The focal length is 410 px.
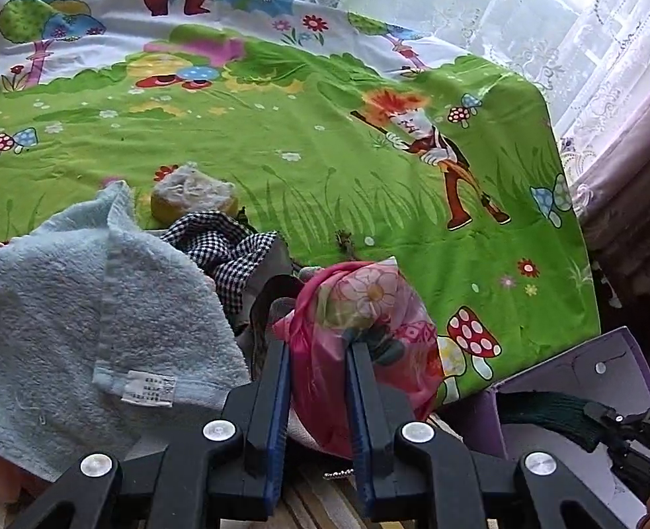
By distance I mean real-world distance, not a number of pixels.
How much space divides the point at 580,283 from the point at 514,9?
1.984ft

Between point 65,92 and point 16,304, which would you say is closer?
point 16,304

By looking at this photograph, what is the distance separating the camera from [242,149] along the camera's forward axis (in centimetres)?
40.4

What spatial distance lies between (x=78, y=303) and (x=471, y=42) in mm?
846

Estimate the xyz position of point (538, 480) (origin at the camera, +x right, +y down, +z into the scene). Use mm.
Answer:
(44, 45, 68)

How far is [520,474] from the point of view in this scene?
7.0cm

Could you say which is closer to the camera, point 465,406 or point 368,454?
point 368,454

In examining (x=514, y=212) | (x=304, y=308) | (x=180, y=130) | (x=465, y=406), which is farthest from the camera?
(x=514, y=212)

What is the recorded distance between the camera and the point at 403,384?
129 millimetres

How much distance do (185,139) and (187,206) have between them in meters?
0.125

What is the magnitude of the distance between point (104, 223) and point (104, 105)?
10.29 inches

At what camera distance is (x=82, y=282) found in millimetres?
171

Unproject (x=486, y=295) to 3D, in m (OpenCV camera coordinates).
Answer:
(0.165, 0.033, 0.394)

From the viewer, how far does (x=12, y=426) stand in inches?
5.86

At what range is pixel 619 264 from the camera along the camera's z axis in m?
1.546

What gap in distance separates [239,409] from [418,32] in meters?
0.798

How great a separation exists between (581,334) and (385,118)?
0.379 metres

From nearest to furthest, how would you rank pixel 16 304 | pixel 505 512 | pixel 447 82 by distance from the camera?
pixel 505 512 < pixel 16 304 < pixel 447 82

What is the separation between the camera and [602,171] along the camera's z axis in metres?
0.997

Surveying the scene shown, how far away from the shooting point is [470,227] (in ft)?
1.457

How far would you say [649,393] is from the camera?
40.6 cm

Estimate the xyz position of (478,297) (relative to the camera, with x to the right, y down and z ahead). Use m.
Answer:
(0.153, 0.034, 0.387)

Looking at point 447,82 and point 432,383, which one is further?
point 447,82
